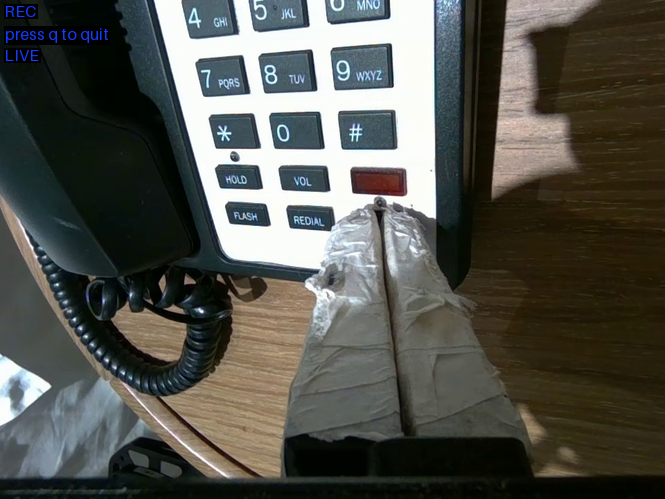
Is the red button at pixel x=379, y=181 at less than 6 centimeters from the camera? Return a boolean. false
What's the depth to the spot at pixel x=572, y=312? ~14.1 centimeters
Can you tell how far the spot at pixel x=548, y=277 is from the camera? ~14.0 centimeters
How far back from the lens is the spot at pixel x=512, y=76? ~12.2 centimeters
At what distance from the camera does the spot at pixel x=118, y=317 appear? ~24.0 centimeters
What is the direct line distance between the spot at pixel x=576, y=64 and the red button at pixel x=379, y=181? ~6.1 centimeters
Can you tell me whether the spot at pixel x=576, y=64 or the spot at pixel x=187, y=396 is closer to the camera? the spot at pixel x=576, y=64
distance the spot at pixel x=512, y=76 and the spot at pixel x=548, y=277 ~6.3 centimeters
